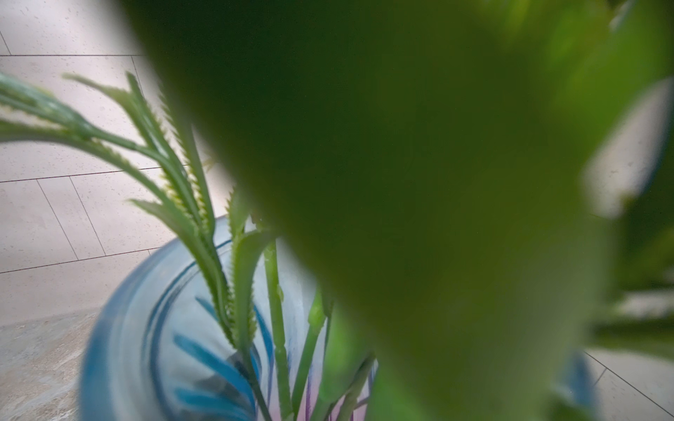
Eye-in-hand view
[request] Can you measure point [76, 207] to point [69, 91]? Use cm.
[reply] 14.6
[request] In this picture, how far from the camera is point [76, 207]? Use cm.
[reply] 34.0
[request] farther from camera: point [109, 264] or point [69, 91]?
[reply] point [109, 264]
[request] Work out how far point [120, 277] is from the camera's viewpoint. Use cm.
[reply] 38.3
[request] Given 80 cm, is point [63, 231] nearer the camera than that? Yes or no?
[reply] Yes
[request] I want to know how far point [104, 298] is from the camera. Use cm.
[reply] 38.3
